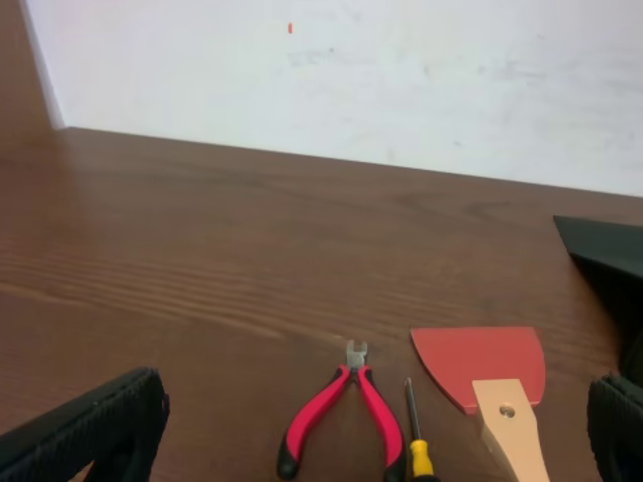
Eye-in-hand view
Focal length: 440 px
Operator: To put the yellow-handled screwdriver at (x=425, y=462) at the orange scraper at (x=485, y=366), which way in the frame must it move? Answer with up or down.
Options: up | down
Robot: up
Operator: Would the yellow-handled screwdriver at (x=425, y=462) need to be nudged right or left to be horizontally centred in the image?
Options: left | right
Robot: left
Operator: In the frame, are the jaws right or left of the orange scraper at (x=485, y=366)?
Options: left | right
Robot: left
